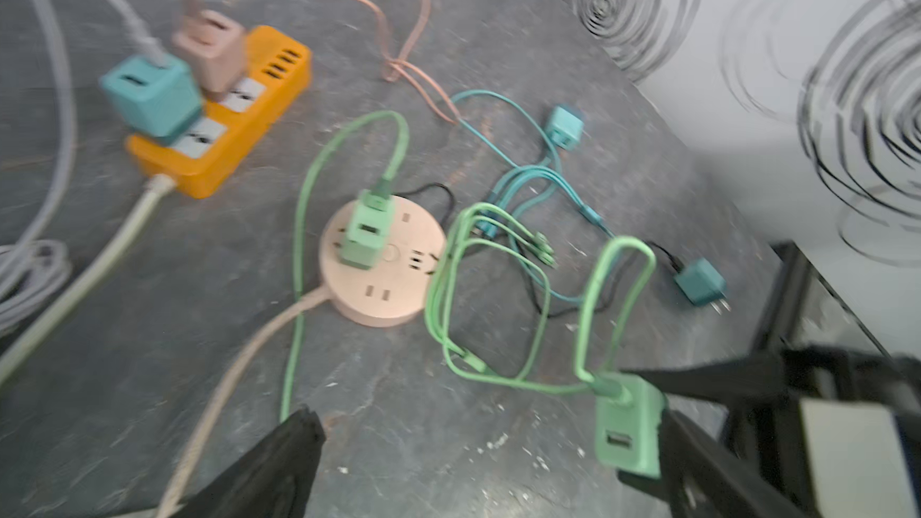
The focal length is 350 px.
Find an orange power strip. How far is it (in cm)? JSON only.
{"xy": [219, 140], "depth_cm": 27.0}
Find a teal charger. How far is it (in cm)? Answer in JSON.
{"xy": [152, 93], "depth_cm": 22.0}
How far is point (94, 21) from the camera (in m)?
0.30
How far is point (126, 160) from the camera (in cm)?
26.5
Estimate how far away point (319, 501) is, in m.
0.23
